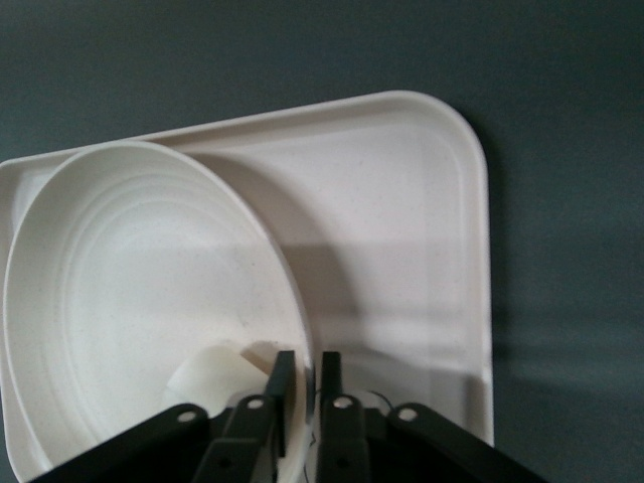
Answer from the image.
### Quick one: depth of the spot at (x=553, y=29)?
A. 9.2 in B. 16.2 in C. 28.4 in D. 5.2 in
D

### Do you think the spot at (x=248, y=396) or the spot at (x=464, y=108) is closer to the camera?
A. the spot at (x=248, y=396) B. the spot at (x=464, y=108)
A

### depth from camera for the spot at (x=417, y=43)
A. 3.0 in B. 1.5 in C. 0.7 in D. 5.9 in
D

